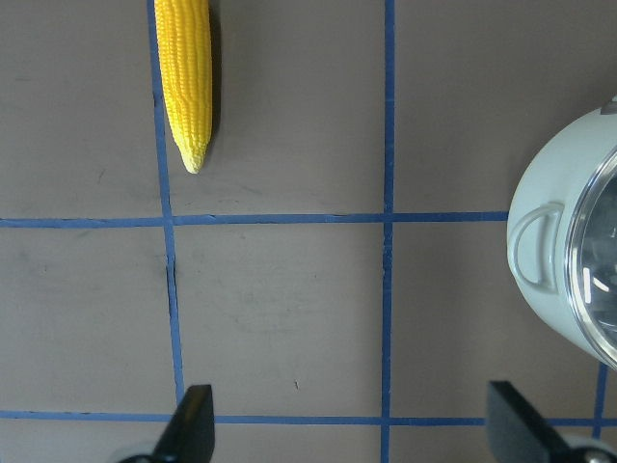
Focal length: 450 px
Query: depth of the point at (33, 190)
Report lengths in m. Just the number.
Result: 0.492
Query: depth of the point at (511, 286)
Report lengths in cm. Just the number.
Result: 48.2
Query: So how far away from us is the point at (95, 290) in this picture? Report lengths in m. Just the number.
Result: 0.508
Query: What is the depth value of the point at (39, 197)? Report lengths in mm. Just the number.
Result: 493
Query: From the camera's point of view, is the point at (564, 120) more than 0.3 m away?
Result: Yes
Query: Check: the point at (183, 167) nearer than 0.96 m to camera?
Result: Yes
